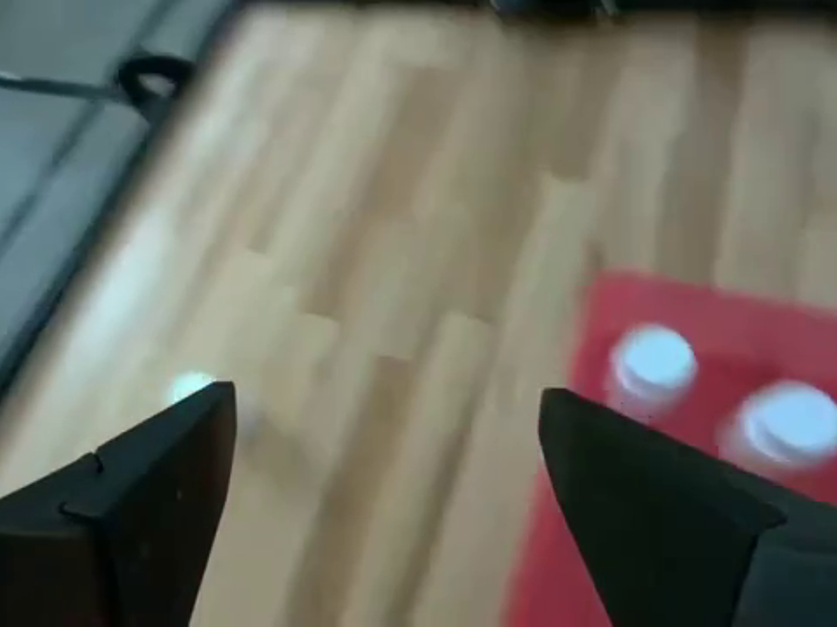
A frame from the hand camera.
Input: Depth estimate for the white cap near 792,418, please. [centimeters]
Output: 29.3 centimetres.
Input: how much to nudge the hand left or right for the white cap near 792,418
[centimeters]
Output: Right by 22.4 centimetres.
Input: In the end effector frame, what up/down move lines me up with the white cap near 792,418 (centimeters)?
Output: Down by 9.5 centimetres.
